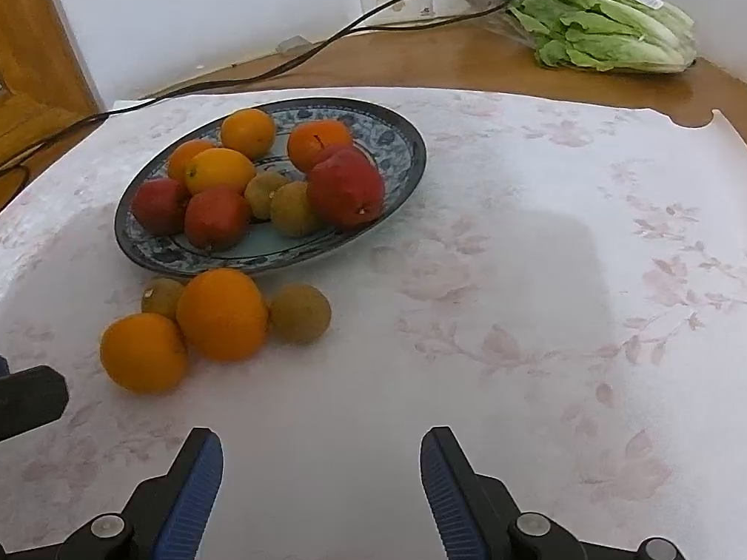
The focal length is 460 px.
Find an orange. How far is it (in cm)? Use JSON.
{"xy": [221, 312], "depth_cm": 16.0}
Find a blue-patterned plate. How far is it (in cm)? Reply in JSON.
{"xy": [382, 132], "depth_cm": 25.5}
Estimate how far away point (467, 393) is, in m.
0.152
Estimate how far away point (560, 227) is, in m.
0.194
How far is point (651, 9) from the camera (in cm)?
28.8
